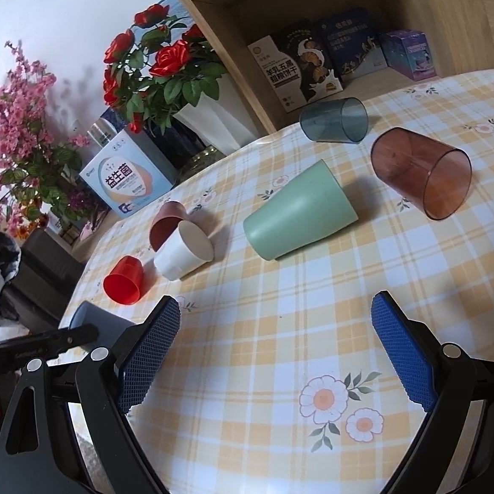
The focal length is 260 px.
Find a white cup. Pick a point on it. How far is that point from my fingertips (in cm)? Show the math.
Where the fingertips would meet: at (274, 302), depth ≈ 12.9 cm
White cup: at (188, 249), depth ≈ 31.4 cm
Ahead = object depth - fingertip depth = 31.4 - 12.9 = 18.5 cm
Right of the fingertips ≈ -10.5 cm
Down from the fingertips ≈ -1.3 cm
Total distance = √(ahead² + right² + down²) = √(18.5² + (-10.5)² + (-1.3)²) = 21.3 cm
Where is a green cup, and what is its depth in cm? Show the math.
Position in the image: (311, 207)
Edge pixels: (249, 243), (341, 188)
Size in pixels = √((341 - 249)² + (243 - 188)²) = 107 px
True size ≈ 10.6 cm
Distance from the camera = focal length · true size / size in pixels = 260 · 10.6 / 107 = 25.8 cm
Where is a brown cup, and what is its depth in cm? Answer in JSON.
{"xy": [427, 170], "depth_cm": 18.8}
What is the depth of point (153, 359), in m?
0.085
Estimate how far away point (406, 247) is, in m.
0.221
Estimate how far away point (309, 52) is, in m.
0.558
